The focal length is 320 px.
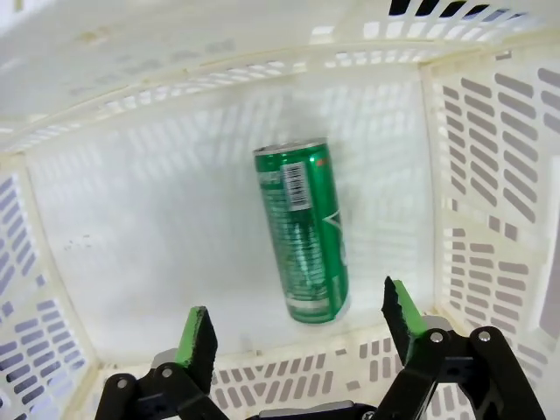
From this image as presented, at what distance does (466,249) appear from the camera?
0.22m

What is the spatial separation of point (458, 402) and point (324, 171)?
0.650 ft

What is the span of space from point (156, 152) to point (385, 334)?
26.1 cm

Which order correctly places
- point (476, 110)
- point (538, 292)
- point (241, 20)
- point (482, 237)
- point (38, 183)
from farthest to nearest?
1. point (38, 183)
2. point (482, 237)
3. point (476, 110)
4. point (538, 292)
5. point (241, 20)

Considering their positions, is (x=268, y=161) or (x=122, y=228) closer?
(x=268, y=161)

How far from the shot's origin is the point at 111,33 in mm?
66

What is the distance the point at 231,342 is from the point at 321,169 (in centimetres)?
18.2

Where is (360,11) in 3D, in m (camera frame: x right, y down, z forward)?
(0.026, -0.074, 0.091)

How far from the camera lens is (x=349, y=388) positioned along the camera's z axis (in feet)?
0.75

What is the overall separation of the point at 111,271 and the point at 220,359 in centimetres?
13.3

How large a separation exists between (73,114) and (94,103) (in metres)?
0.02

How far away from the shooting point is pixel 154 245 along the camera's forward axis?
0.826 feet

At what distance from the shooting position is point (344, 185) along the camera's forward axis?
0.25 m

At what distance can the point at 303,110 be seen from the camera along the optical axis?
9.08 inches

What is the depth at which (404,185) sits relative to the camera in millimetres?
254

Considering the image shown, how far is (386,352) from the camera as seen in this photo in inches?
10.31

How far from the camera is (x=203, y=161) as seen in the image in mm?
236

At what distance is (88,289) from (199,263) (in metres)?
0.12

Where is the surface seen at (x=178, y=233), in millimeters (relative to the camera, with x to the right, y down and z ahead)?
(-89, 7, 250)

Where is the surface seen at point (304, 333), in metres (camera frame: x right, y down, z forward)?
(0.017, 0.103, 0.287)

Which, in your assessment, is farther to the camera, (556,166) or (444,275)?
(444,275)

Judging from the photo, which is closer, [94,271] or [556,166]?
[556,166]

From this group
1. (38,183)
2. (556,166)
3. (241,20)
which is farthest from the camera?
(38,183)
